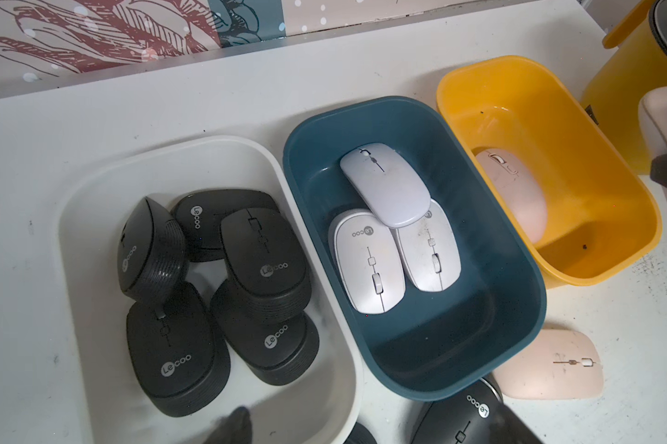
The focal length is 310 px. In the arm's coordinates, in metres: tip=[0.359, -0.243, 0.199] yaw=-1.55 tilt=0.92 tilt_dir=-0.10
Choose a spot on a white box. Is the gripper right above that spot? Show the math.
White box: at (87, 202)
Going straight down, the gripper lands at: (336, 407)
Gap right in the image: about -0.196 m
Gap up in the image: about 0.132 m
Image right, in the arm's axes = (cos(yaw), sin(yaw)) = (cos(-1.55), sin(-1.55)) = (0.021, -1.000)
Image up, in the arm's axes = (-sin(yaw), cos(yaw)) = (1.000, 0.021)
Move = gap right * image right + gap up * image up = -0.196 * (0.021, -1.000) + 0.132 * (1.000, 0.021) = (0.128, 0.199) m
Target = tip + move = (0.359, -0.243) + (0.128, 0.199) = (0.487, -0.044) m
Length of the move = sqrt(0.128^2 + 0.199^2) = 0.237 m
Lined up (within 0.02 m)? 0.237 >= 0.02, so no
